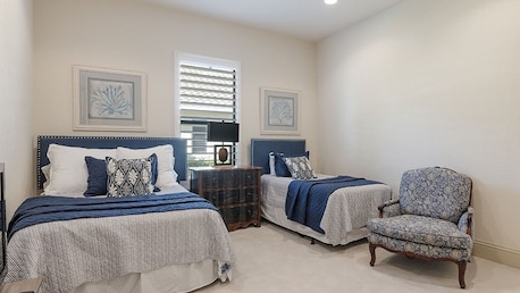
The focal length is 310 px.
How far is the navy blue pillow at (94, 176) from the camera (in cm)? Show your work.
Edges: (93, 157), (92, 196)
Physical size: about 38.8 cm
Size in the image = sqrt((93 - 92)^2 + (196 - 157)^2) = 39 px
Distance = focal length * physical size / size in the image = 310 * 38.8 / 39 = 308.4 cm
